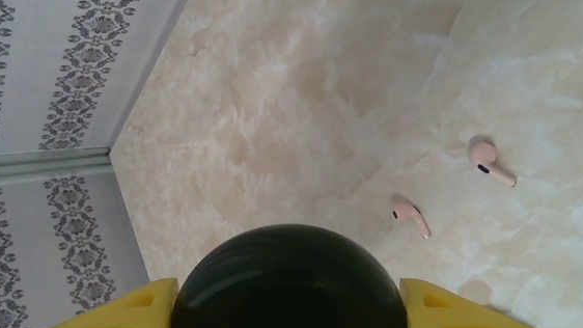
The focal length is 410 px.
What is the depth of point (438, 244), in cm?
29.3
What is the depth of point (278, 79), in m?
0.398
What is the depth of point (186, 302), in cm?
8.2
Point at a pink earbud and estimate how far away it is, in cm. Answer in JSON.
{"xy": [481, 153], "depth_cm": 25.9}
